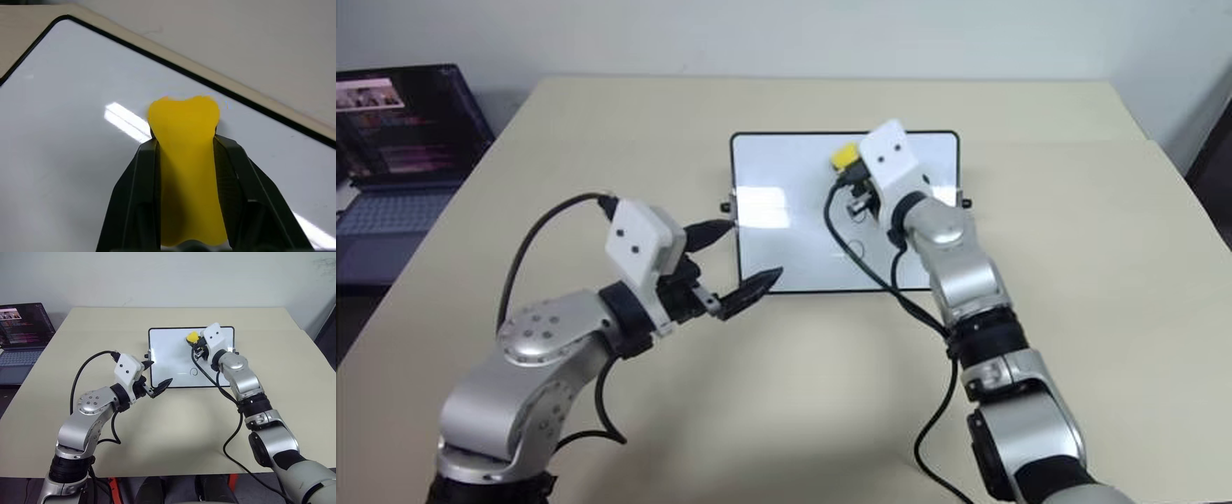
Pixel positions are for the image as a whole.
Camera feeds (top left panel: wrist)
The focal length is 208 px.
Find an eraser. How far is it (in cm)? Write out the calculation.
Pixel: (184, 120)
Edges: (182, 100), (191, 239)
Span in pixels = sqrt((191 - 182)**2 + (239 - 100)**2) = 139 px
Physical span ~ 6.3 cm
Depth = focal length * physical span / span in pixels = 208 * 6.3 / 139 = 9.4 cm
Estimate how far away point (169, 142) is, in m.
0.095
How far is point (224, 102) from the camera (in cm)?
12.4
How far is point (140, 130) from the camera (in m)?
0.129
